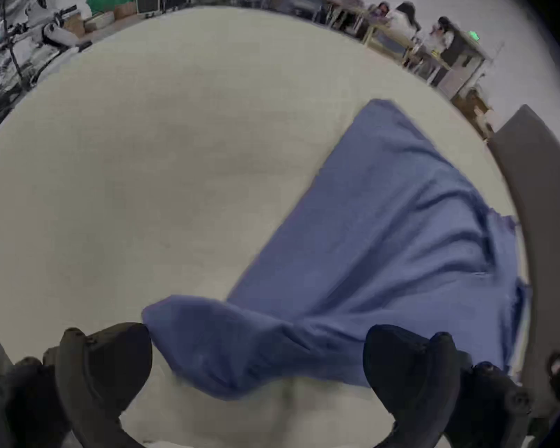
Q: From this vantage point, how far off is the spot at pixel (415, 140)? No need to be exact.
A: 25 cm
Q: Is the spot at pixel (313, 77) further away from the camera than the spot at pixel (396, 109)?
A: no
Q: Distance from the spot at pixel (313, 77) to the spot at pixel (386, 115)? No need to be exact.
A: 12 cm
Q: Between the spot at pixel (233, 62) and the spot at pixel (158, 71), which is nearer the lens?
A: the spot at pixel (158, 71)
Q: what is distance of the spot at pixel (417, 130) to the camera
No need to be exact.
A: 28 cm
